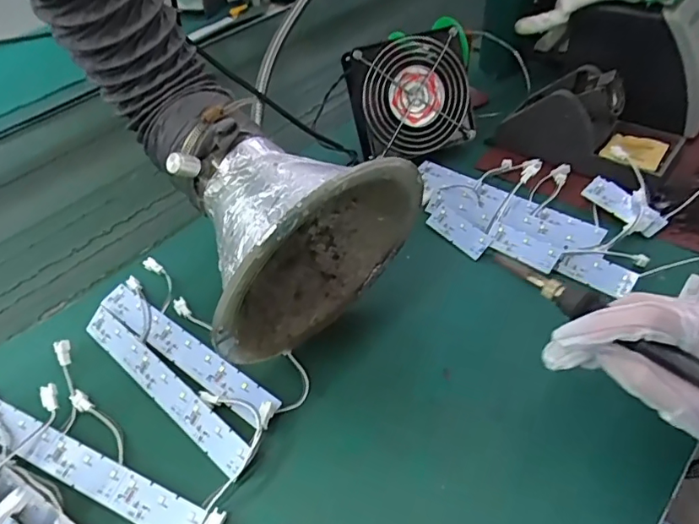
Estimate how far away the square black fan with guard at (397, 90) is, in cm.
57.7
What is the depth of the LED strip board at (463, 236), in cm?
50.1
